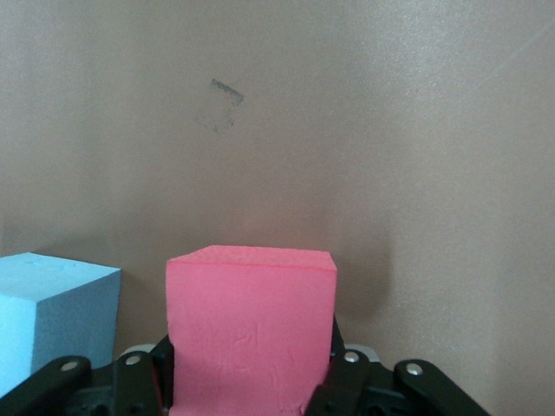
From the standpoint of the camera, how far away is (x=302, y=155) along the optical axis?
0.561 feet

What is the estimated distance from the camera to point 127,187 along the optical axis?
0.187m

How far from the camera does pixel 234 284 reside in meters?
0.114

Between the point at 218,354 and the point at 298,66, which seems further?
the point at 298,66

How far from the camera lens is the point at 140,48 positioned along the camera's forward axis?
7.22 inches

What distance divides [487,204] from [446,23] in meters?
0.087

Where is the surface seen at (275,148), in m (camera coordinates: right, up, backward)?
(-0.003, 0.032, -0.173)

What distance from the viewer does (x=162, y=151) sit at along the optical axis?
0.601ft

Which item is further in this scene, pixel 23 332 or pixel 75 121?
pixel 75 121

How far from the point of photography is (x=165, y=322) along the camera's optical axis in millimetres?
187

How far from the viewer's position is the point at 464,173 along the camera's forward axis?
0.158 m

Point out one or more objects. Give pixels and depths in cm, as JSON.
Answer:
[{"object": "light blue block", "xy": [48, 308], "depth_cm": 13.9}, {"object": "red block", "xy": [250, 334], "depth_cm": 11.6}]

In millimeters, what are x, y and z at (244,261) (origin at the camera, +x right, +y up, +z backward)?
(-13, -18, -120)

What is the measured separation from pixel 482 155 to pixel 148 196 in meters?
0.171

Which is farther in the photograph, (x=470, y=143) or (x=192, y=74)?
(x=192, y=74)

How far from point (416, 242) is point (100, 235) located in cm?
17.2

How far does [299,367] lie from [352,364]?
0.018 metres

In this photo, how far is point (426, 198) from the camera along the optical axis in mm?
162
